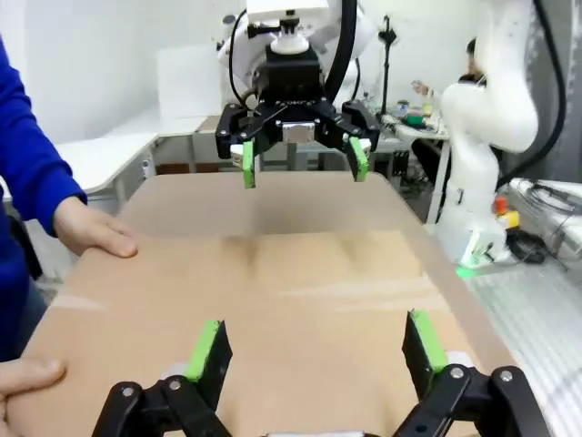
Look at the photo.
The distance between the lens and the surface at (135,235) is 34 centimetres.
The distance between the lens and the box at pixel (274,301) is 26 centimetres.
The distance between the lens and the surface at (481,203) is 63 centimetres.
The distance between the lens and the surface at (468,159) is 61 centimetres.
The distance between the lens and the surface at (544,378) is 40 centimetres.
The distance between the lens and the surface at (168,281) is 28 centimetres.
